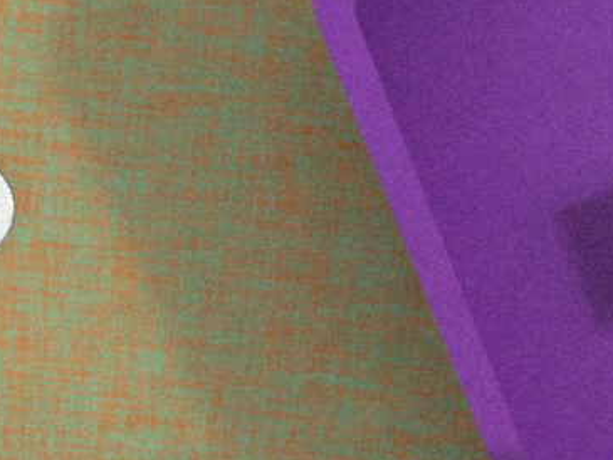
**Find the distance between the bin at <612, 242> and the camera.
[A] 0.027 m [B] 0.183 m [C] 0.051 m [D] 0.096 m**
B

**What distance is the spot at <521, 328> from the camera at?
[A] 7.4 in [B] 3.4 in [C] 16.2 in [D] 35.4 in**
A

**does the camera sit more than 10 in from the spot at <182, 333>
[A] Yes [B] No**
B

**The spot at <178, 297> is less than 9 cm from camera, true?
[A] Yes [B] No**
B

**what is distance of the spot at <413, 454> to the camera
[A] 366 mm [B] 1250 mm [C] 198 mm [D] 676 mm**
C

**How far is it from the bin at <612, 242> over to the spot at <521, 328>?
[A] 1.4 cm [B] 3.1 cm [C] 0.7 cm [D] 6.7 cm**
B

